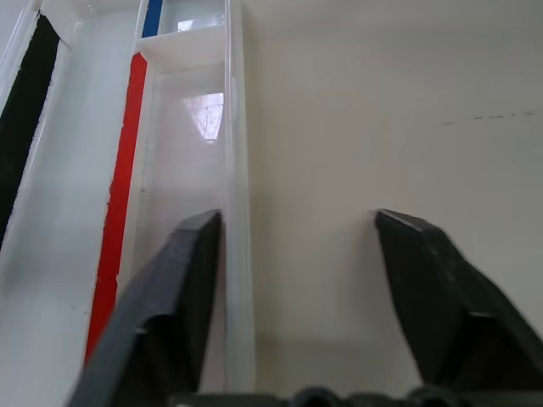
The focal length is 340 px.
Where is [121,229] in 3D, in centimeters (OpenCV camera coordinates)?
(-5.0, 0.8, 11.1)

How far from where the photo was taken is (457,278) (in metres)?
0.067

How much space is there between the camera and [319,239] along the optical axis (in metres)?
0.104

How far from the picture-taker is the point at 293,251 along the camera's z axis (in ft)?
0.327

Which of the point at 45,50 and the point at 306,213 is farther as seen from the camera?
the point at 45,50

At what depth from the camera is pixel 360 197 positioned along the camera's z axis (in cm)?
10.8

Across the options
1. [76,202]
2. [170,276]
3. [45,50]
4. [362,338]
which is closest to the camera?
[170,276]

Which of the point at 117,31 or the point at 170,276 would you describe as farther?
the point at 117,31

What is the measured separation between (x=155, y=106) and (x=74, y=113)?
0.034 m

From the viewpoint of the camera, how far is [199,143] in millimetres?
122

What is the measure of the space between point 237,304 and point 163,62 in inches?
4.15

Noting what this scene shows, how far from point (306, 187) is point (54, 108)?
110 millimetres

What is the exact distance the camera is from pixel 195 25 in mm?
147

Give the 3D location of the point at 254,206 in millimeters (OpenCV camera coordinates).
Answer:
(-5, 1, 104)

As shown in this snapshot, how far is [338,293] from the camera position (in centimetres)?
9.6

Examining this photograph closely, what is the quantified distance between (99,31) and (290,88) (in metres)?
0.102

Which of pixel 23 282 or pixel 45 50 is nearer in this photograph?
pixel 23 282

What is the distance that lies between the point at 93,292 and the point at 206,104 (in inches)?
3.04

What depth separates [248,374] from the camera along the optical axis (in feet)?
0.263

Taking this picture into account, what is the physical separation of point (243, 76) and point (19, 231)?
95 mm

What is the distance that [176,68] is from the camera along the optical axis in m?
0.140

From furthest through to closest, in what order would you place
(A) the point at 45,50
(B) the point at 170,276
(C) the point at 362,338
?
(A) the point at 45,50
(C) the point at 362,338
(B) the point at 170,276

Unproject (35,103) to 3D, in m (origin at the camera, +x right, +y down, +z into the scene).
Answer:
(-0.094, -0.040, 0.132)
